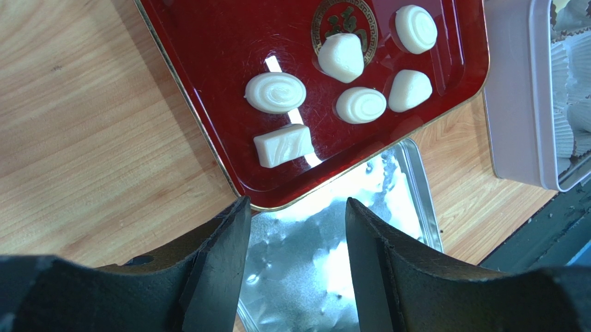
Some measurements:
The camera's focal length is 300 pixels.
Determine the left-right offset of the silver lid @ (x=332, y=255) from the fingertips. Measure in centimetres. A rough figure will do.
It's 3 centimetres right.

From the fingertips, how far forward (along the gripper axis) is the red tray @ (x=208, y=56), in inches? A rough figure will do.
3 inches ahead.

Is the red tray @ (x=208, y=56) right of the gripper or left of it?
Looks like left.

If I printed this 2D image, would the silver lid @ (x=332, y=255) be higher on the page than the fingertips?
No.

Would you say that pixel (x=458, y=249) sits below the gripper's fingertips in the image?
Yes.

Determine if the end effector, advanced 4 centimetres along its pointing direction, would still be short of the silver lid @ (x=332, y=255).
No.

